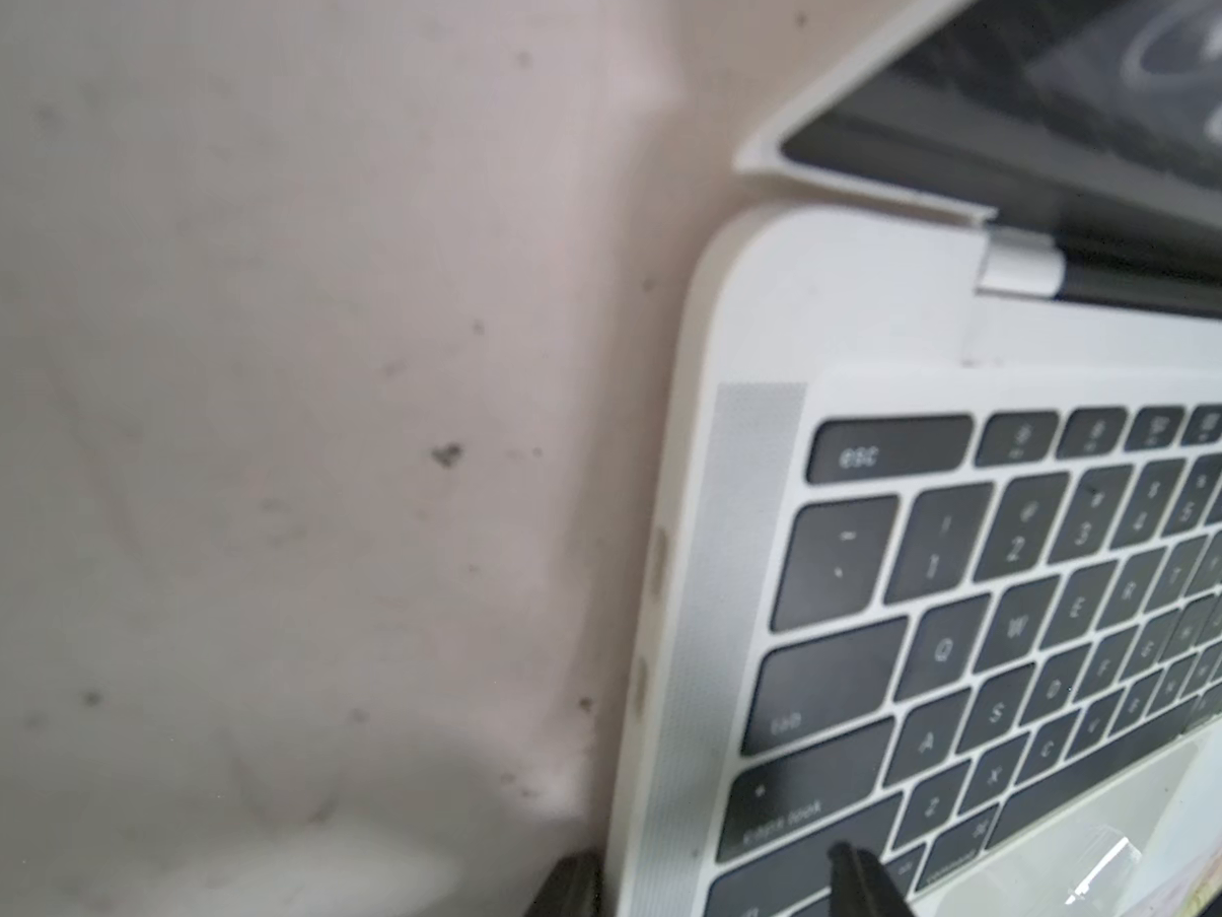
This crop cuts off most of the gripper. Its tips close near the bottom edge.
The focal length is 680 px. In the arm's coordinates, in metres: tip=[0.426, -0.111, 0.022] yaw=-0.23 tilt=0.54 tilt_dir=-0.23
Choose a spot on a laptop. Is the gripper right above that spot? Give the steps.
Laptop: at (1075, 384)
Going straight down, the gripper lands at: (715, 892)
Offset right in the image ≈ 0.054 m
Offset up in the image ≈ 0.061 m
Image right, in the arm's axes = (cos(yaw), sin(yaw)) = (cos(-0.23), sin(-0.23)) = (0.974, -0.228)
Image up, in the arm's axes = (-sin(yaw), cos(yaw)) = (0.228, 0.974)
Move = offset right × image right + offset up × image up = 0.054 × (0.974, -0.228) + 0.061 × (0.228, 0.974) = (0.067, 0.047) m
Goal = tip + move = (0.426, -0.111) + (0.067, 0.047) = (0.493, -0.064) m
Distance to move = √(0.067² + 0.047²) = 0.082 m
Lined up (within 0.02 m)? 0.082 ≥ 0.02, so no
